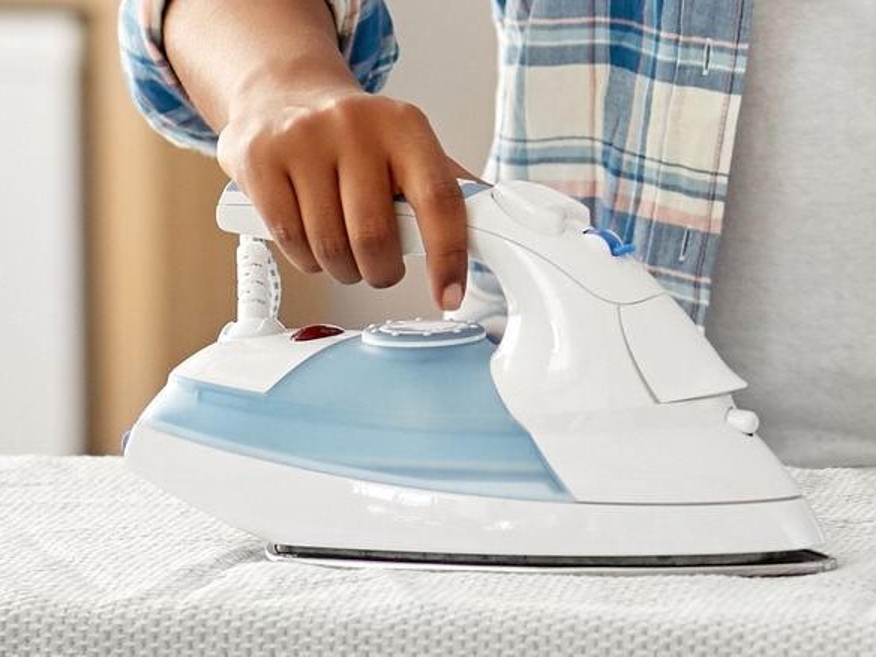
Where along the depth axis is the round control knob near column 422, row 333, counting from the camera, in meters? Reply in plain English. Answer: The round control knob near column 422, row 333 lies at roughly 0.91 m from the camera.
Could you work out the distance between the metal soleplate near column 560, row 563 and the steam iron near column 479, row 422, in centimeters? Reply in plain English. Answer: The distance of the metal soleplate near column 560, row 563 from the steam iron near column 479, row 422 is about 7 cm.
